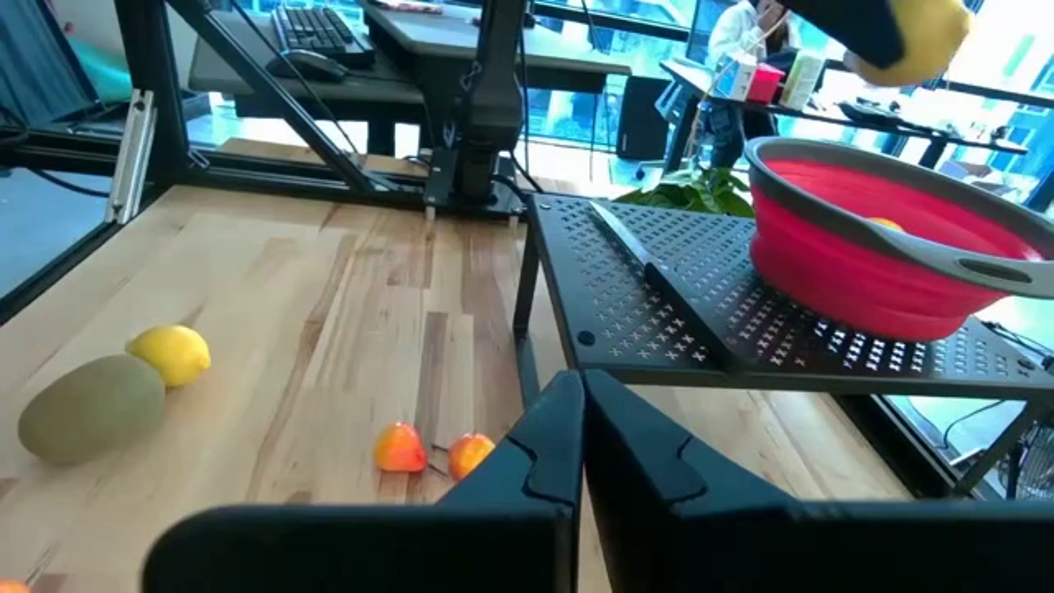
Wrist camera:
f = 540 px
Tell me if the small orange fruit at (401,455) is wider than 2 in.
No
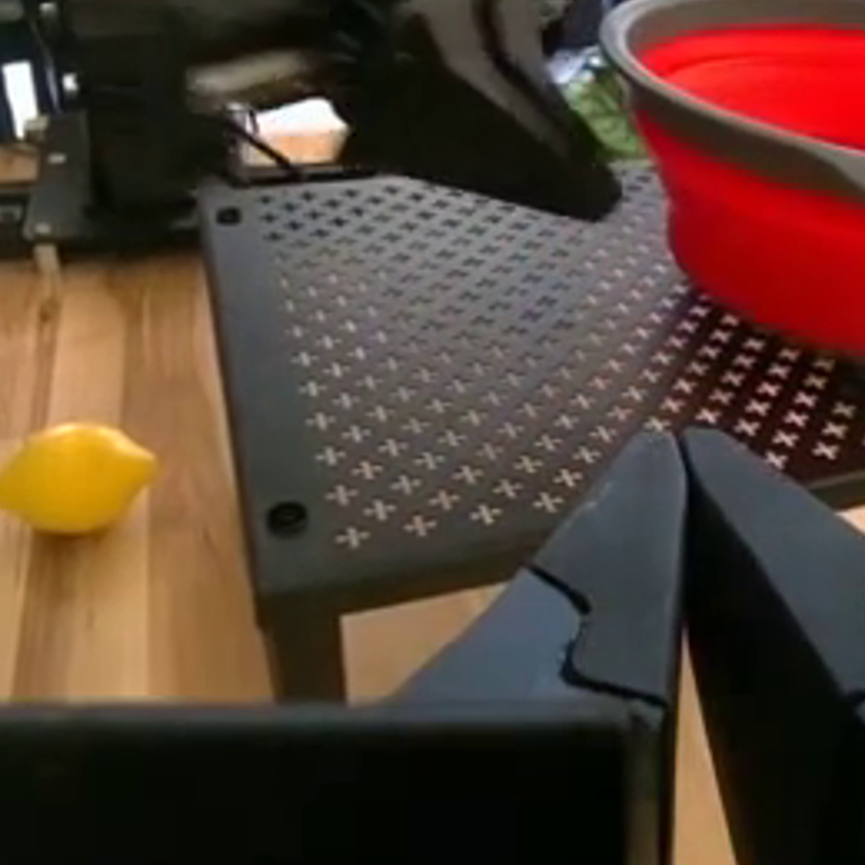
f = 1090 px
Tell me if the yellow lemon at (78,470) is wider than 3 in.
No
